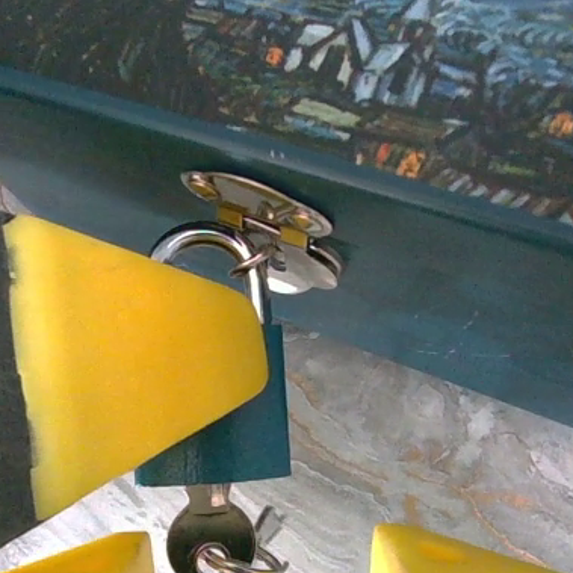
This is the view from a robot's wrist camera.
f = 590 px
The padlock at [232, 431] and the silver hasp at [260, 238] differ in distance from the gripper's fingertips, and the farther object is the silver hasp.
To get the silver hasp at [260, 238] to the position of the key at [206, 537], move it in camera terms 0.8 cm to the left, 4.5 cm down and 1.3 cm back.
